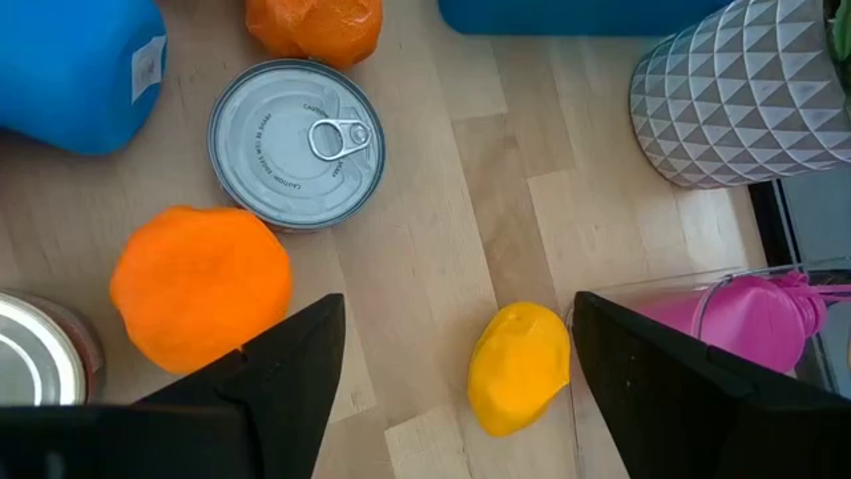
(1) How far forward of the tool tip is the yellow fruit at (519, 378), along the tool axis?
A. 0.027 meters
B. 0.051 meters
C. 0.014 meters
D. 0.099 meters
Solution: D. 0.099 meters
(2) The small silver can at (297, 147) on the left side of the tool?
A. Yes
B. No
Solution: A. Yes
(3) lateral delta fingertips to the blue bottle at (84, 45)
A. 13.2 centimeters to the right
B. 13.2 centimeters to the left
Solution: B. 13.2 centimeters to the left
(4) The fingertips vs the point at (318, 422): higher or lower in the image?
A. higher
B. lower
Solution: A. higher
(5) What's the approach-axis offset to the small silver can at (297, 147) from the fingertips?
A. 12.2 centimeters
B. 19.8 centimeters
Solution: A. 12.2 centimeters
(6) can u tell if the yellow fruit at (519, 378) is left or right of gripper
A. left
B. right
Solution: B. right
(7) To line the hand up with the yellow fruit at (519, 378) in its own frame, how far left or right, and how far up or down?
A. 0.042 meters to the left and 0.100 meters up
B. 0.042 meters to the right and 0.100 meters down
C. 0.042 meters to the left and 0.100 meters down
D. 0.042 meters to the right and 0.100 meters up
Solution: B. 0.042 meters to the right and 0.100 meters down
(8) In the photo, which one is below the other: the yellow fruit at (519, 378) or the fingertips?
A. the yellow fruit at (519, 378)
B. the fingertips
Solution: A. the yellow fruit at (519, 378)
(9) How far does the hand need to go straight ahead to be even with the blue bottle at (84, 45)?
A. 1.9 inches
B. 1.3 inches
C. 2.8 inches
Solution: C. 2.8 inches
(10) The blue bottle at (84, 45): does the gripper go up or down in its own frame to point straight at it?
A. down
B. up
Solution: B. up
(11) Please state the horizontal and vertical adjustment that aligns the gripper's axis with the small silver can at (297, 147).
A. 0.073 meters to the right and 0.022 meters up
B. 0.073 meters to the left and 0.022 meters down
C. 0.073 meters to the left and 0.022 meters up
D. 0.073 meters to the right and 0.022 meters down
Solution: C. 0.073 meters to the left and 0.022 meters up
